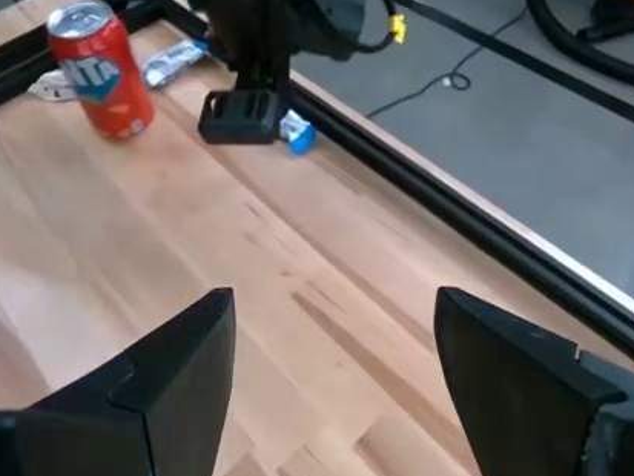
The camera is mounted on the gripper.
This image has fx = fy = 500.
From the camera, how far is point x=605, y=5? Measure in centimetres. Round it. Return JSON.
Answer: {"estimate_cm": 190}
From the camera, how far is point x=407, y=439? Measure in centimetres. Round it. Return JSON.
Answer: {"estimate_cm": 34}
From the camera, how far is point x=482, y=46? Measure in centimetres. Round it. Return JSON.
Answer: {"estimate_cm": 188}
